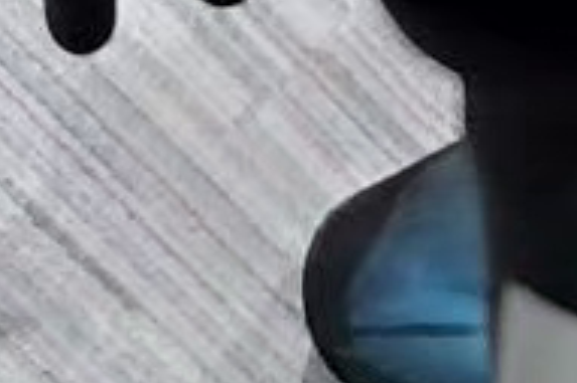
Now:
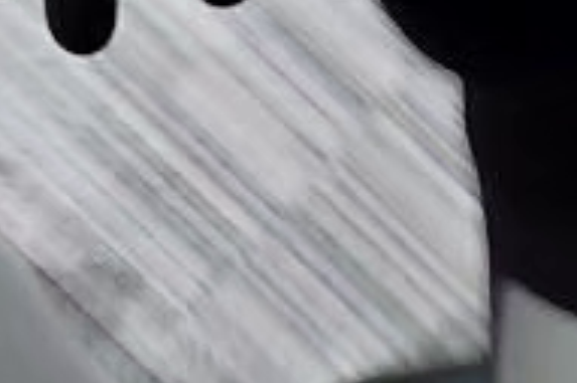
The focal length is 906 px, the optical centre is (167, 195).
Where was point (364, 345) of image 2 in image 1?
[391, 153]
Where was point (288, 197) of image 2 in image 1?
[329, 30]
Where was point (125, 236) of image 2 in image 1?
[197, 54]
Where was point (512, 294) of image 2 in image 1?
on the gripper
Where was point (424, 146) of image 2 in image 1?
out of view
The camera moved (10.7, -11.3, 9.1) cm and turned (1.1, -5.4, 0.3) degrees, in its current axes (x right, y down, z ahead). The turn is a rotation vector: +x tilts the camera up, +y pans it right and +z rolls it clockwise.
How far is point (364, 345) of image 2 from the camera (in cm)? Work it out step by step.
In image 1: (391, 153)
Lens distortion: small
With the camera's turn undone = (391, 153) rotated by (-1.1, 5.4, -0.3) degrees = (484, 168)
Disparity in y = 168 − 345 = -177 px
Pixels from centre = 168 − 195 = -27 px
Depth = (focal length × move down − pixels from centre × move ahead) ÷ disparity = (906 × (-11.3) − (-27) × 9.1) ÷ (-177) = (-10237.8 − (-245.7)) ÷ (-177) = -9992.1 ÷ (-177) = 56.5 cm
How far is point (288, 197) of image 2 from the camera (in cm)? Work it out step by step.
In image 1: (329, 30)
Lens distortion: small
With the camera's turn undone = (329, 30) rotated by (-1.1, 5.4, -0.3) degrees = (417, 43)
Disparity in y = 43 − 197 = -154 px
Pixels from centre = 43 − 195 = -152 px
Depth = (focal length × move down − pixels from centre × move ahead) ÷ disparity = (906 × (-11.3) − (-152) × 9.1) ÷ (-154) = (-10237.8 − (-1383.2)) ÷ (-154) = -8854.6 ÷ (-154) = 57.5 cm
